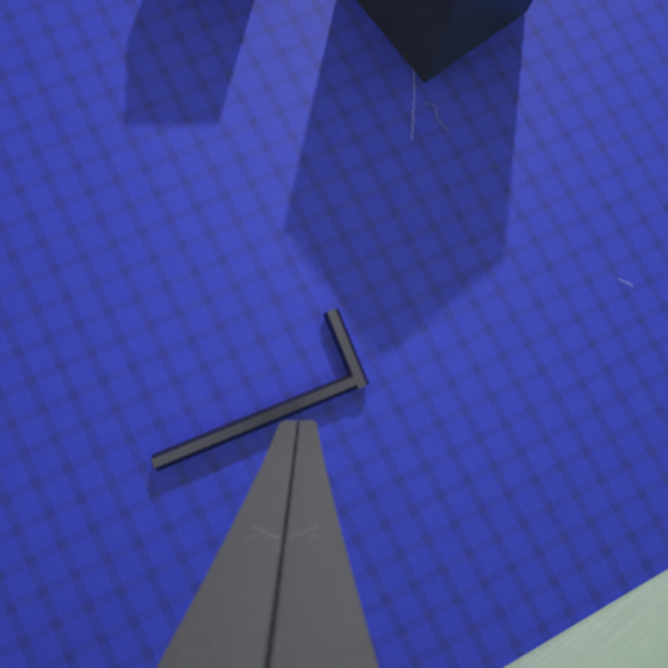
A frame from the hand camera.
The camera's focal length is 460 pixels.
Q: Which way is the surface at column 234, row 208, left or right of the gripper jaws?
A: left
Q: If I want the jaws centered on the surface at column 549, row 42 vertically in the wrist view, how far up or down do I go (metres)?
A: 0.094 m up
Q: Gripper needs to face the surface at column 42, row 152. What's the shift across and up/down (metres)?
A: 0.086 m to the left; 0.060 m up
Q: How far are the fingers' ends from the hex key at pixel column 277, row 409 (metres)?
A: approximately 0.025 m
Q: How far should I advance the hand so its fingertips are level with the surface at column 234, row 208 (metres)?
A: approximately 0.060 m
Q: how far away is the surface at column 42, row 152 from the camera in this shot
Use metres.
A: approximately 0.150 m
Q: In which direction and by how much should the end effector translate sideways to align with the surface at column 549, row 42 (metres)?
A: 0.086 m to the right
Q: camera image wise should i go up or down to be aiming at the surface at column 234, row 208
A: up
